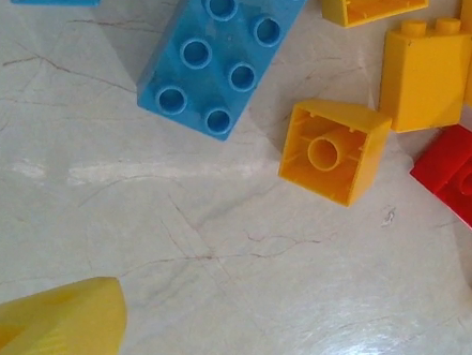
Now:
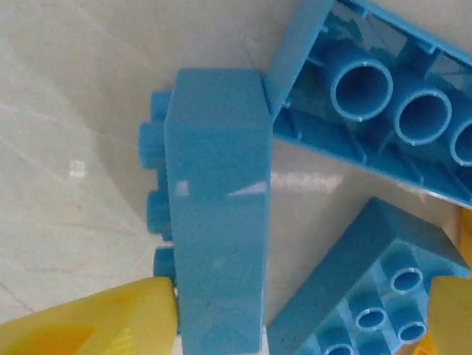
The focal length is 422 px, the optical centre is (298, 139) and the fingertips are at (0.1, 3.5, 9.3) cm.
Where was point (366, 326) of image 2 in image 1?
[219, 13]
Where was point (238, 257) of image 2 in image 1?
out of view
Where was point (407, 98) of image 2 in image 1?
out of view
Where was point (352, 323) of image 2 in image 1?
[204, 13]
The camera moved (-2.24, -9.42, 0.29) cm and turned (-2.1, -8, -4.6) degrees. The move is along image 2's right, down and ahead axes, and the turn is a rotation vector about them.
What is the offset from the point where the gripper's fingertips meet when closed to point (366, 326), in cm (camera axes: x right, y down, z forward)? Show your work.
In image 1: (219, 13)
Lens distortion: small
With the camera's turn undone = (219, 13) rotated by (2.1, 8, 4.6) degrees = (289, -6)
Parallax in y = -6 - 326 = -332 px
Pixels from centre = -6 - 139 = -145 px
Depth = (focal length · move down - pixels from centre · move ahead) / parallax = (422 · (-9.42) - (-145) · 0.29) / (-332) = (-3975.24 - (-42.05)) / (-332) = -3933.19 / (-332) = 11.8 cm
Right of the camera = (x - centre x) · depth / focal length = (366 - 298) · 11.8 / 422 = 1.9 cm
Down from the camera = (y - centre y) · depth / focal length = (326 - 139) · 11.8 / 422 = 5.2 cm
Offset = (right, down, depth) - fingertips = (1.9, 5.2, 11.8) - (0.1, 3.5, 9.3) = (1.8, 1.7, 2.5) cm
Would closing now pinch that exact spot? no
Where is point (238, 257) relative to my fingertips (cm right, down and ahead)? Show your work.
In image 1: out of view, so can't triangulate
Depth by eye ≈ 8.8 cm
Right of the camera = (x - centre x) · depth / focal length = (238 - 298) · 8.8 / 422 = -1.3 cm
Down from the camera = (y - centre y) · depth / focal length = (257 - 139) · 8.8 / 422 = 2.5 cm
Offset = (right, down, depth) - fingertips = (-1.3, 2.5, 8.8) - (0.1, 3.5, 9.3) = (-1.4, -1.0, -0.5) cm
Would closing now pinch that exact spot? maybe
